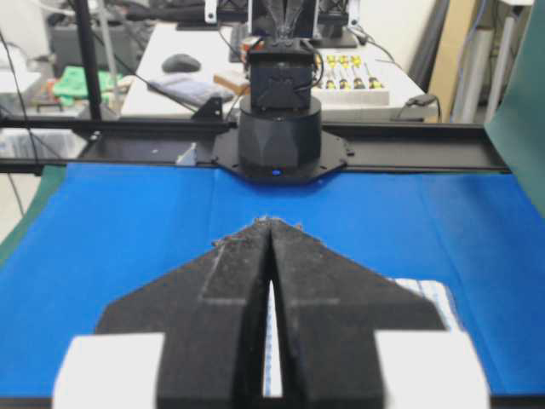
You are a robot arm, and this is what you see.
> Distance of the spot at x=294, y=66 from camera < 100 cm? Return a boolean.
true
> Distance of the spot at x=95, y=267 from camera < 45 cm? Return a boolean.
false
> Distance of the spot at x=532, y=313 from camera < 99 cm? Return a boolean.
true
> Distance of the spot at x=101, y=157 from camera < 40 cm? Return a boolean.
false
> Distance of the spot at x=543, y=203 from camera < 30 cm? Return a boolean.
false
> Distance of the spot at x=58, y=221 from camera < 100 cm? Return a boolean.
true
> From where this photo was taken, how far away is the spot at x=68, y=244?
roughly 61.7 cm
